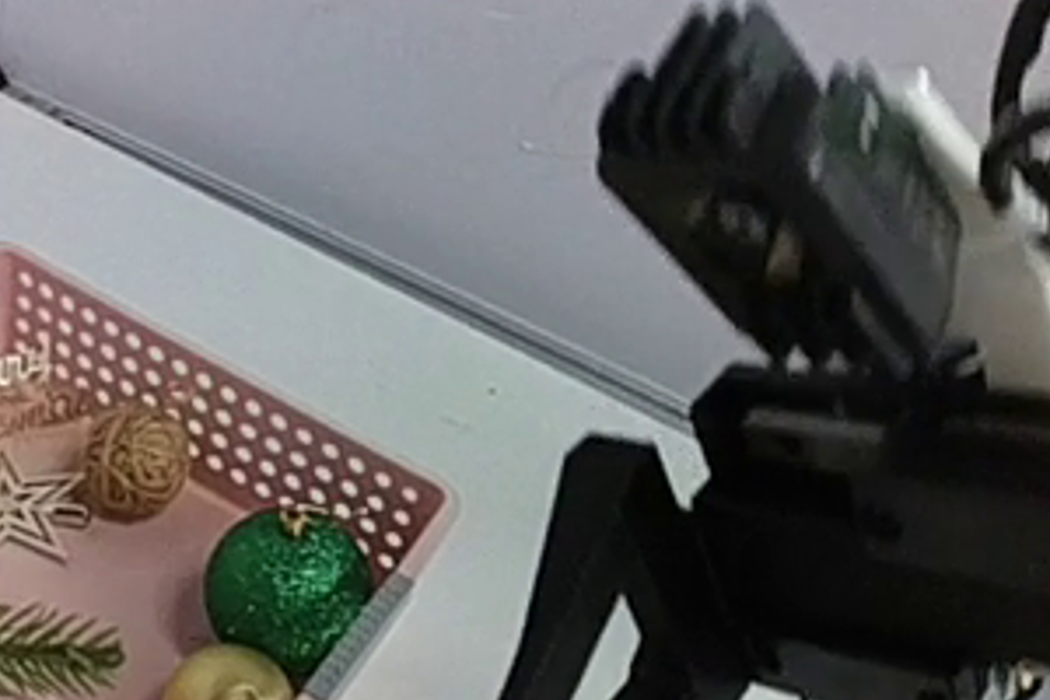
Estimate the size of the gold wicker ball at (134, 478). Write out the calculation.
Real size: about 5.6 cm
Edge pixels: (134, 407), (134, 519)
Apparent size = 519 - 407 = 112 px
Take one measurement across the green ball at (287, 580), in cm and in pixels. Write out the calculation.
Real size: about 6.6 cm
Edge pixels: (253, 645), (323, 516)
Apparent size = sqrt((323 - 253)^2 + (645 - 516)^2) = 147 px
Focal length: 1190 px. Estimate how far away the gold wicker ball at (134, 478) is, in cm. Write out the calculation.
Depth = focal length * real size / apparent size = 1190 * 5.6 / 112 = 59.5 cm
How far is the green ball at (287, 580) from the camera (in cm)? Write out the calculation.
Depth = focal length * real size / apparent size = 1190 * 6.6 / 147 = 53.4 cm
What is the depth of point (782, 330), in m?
0.188
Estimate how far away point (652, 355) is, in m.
0.828
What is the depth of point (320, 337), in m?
0.740
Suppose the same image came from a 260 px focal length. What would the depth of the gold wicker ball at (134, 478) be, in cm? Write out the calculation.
Depth = focal length * real size / apparent size = 260 * 5.6 / 112 = 13.0 cm
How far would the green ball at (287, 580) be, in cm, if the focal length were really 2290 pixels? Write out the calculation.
Depth = focal length * real size / apparent size = 2290 * 6.6 / 147 = 102.8 cm
